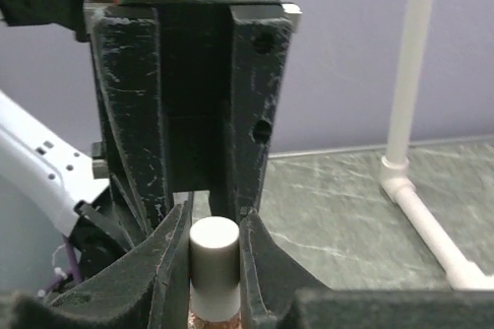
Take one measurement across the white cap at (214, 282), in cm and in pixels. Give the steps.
Real size: about 3.2 cm
Endpoints: (214, 216), (215, 321)
Size in the image = sqrt((215 - 214)^2 + (321 - 216)^2) = 105 px
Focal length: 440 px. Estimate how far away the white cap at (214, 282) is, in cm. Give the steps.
Distance from the camera = focal length * real size / size in the image = 440 * 3.2 / 105 = 13.4 cm
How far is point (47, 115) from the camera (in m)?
0.701
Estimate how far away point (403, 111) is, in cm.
51.2
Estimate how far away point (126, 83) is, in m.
0.149
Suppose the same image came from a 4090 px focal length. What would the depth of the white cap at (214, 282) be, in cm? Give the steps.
Distance from the camera = focal length * real size / size in the image = 4090 * 3.2 / 105 = 124.6 cm
